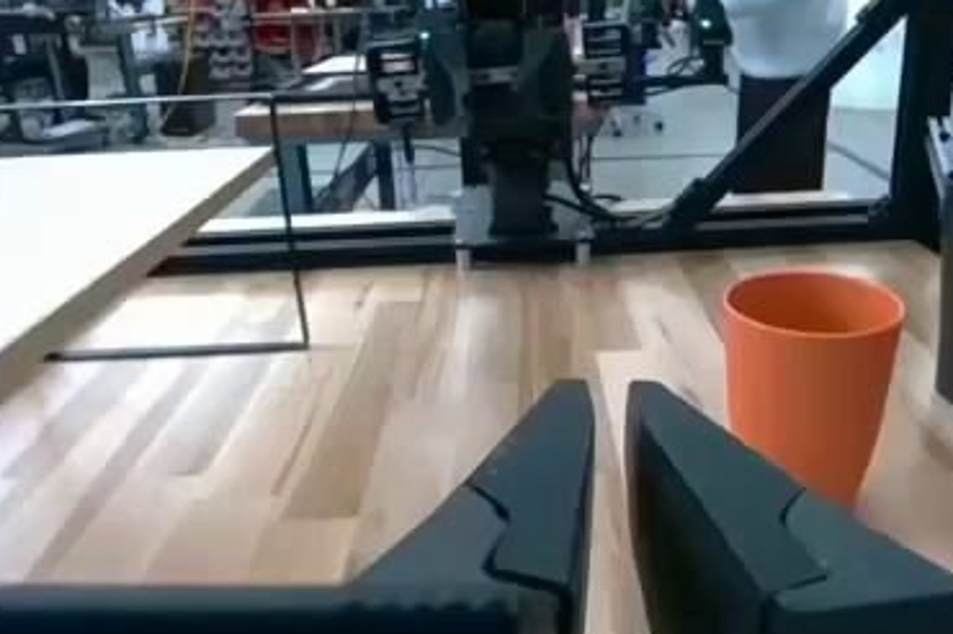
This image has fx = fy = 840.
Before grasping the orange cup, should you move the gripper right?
Yes.

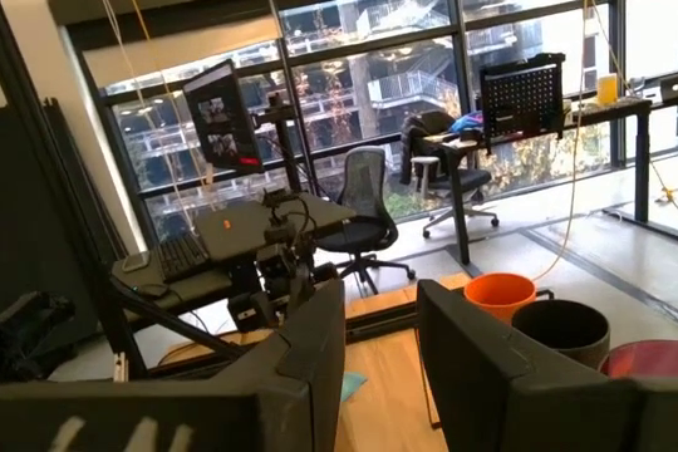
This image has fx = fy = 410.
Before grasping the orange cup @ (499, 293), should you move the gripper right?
Yes.

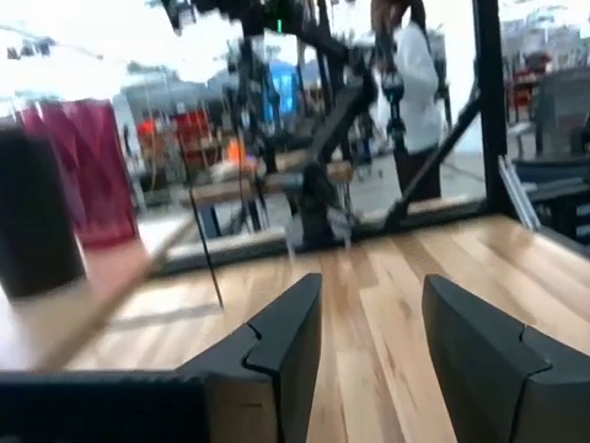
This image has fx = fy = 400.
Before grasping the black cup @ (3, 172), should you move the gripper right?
No.

